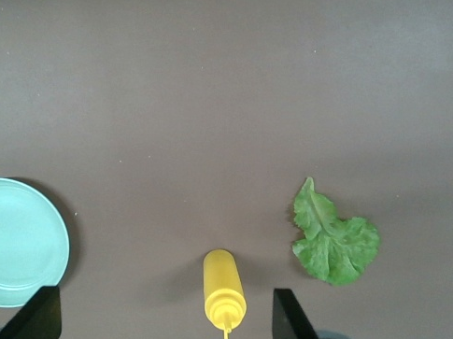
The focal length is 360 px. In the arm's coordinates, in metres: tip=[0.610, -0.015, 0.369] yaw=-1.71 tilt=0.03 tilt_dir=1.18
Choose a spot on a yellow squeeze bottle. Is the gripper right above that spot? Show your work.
Yellow squeeze bottle: at (223, 290)
Going straight down, the gripper lands at: (191, 178)
Error right in the picture ≈ 0.039 m
Error up in the picture ≈ -0.114 m
Picture right, in the arm's axes = (cos(yaw), sin(yaw)) = (cos(-1.71), sin(-1.71)) = (-0.139, -0.990)
Picture up, in the arm's axes = (-sin(yaw), cos(yaw)) = (0.990, -0.139)
Move = error right × picture right + error up × picture up = 0.039 × (-0.139, -0.990) + (-0.114) × (0.990, -0.139) = (-0.118, -0.023) m
Goal = tip + move = (0.610, -0.015) + (-0.118, -0.023) = (0.492, -0.038) m
Distance to move = √((-0.118)² + (-0.023)²) = 0.120 m
Lined up (within 0.02 m)? 0.120 ≥ 0.02, so no
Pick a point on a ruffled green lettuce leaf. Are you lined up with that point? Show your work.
Ruffled green lettuce leaf: at (334, 242)
Going straight down, the gripper lands at: (191, 178)
Error right in the picture ≈ 0.211 m
Error up in the picture ≈ -0.098 m
Picture right, in the arm's axes = (cos(yaw), sin(yaw)) = (cos(-1.71), sin(-1.71)) = (-0.139, -0.990)
Picture up, in the arm's axes = (-sin(yaw), cos(yaw)) = (0.990, -0.139)
Move = error right × picture right + error up × picture up = 0.211 × (-0.139, -0.990) + (-0.098) × (0.990, -0.139) = (-0.126, -0.195) m
Goal = tip + move = (0.610, -0.015) + (-0.126, -0.195) = (0.484, -0.210) m
Distance to move = √((-0.126)² + (-0.195)²) = 0.232 m
Lined up (within 0.02 m)? 0.232 ≥ 0.02, so no
